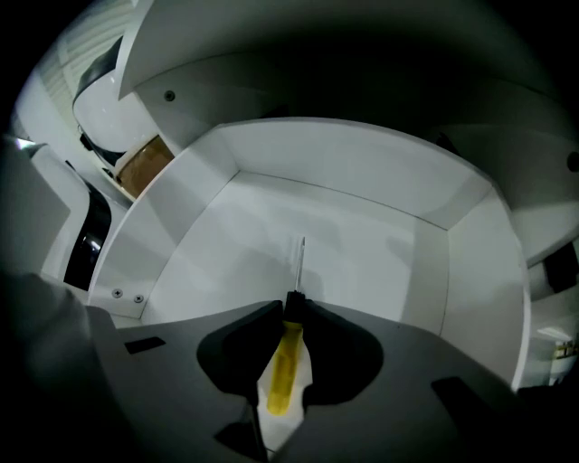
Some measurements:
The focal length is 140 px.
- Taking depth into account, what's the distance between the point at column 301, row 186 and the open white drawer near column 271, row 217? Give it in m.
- I get 0.057 m.
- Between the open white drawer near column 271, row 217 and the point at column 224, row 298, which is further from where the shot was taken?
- The open white drawer near column 271, row 217 is more distant.
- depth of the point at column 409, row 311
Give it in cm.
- Looks like 9.4 cm.
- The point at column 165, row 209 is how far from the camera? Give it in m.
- 0.135 m or so.
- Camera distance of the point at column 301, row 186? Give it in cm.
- About 17.4 cm from the camera.
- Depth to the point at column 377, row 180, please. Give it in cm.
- Roughly 11.8 cm from the viewpoint.
